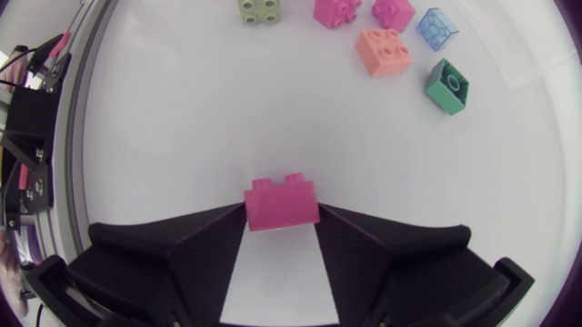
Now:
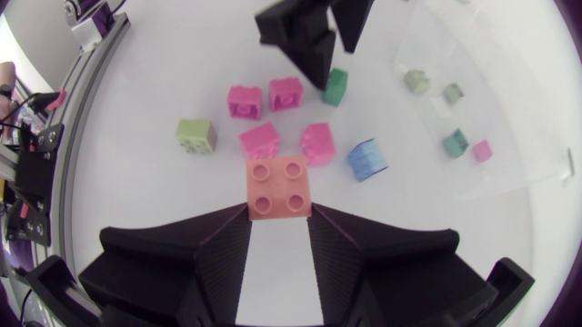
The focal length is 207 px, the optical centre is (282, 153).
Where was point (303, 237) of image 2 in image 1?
[409, 97]
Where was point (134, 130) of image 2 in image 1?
[166, 28]
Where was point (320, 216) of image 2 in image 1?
on the gripper
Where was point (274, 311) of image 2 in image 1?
[401, 200]
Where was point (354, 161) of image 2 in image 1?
[427, 28]
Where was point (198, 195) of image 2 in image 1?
[273, 62]
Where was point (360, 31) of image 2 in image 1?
out of view
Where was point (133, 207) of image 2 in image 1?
[173, 103]
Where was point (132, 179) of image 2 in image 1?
[170, 72]
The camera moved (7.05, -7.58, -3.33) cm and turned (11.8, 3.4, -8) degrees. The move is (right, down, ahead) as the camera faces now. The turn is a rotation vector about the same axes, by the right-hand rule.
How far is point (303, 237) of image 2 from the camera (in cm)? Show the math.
In image 1: (409, 97)
Lens distortion: too large to triangulate
Depth ≈ 17.3 cm
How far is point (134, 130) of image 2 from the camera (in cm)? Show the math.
In image 1: (166, 28)
Lens distortion: too large to triangulate
Depth ≈ 19.9 cm
